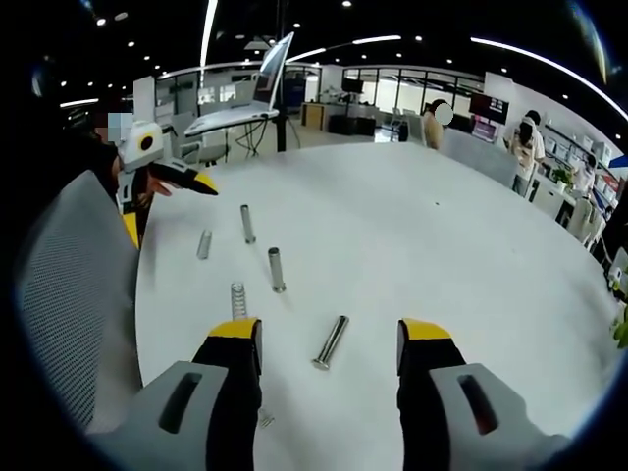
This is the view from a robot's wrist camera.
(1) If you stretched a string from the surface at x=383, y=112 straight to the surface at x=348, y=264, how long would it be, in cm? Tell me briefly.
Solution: 578.8cm or so.
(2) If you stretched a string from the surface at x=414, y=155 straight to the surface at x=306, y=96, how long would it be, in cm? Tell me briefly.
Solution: 535.4cm or so.
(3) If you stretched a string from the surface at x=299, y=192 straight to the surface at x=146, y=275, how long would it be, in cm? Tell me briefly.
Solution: 32.4cm or so.
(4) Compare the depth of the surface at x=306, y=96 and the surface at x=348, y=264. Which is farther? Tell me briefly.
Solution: Probably the surface at x=306, y=96.
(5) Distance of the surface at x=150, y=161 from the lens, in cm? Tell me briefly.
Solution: 23.1cm, roughly.
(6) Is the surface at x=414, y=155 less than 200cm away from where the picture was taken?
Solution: Yes.
